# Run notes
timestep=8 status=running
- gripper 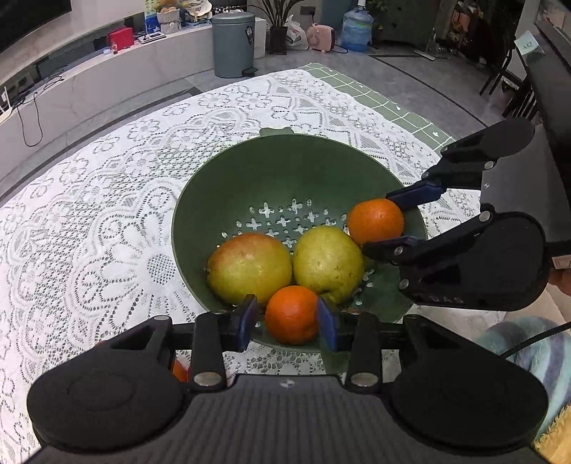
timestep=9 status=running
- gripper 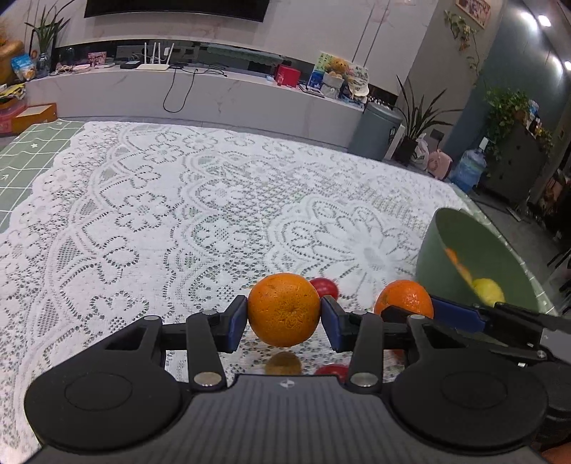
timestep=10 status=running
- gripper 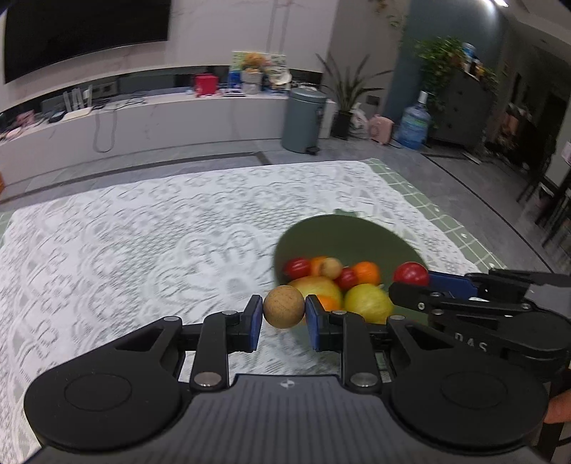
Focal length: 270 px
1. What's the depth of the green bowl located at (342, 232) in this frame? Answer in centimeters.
~36.2 cm
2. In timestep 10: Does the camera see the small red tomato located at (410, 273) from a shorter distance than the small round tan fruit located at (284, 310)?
nope
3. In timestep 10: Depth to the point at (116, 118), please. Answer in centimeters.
~123.6 cm
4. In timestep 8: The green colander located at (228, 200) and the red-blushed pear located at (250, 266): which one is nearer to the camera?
the red-blushed pear
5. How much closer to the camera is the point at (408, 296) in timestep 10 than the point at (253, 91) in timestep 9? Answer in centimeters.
127.0 cm
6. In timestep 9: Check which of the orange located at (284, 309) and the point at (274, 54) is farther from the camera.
the point at (274, 54)
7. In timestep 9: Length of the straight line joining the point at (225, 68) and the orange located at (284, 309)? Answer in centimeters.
~187.0 cm
